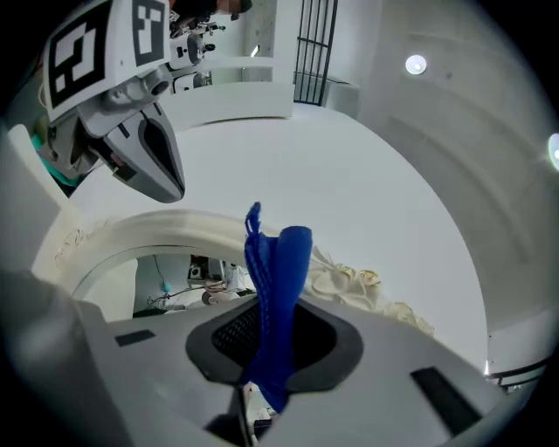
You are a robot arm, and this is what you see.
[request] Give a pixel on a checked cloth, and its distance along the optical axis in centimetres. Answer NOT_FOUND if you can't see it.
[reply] NOT_FOUND
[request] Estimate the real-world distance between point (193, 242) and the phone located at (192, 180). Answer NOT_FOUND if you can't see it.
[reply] NOT_FOUND
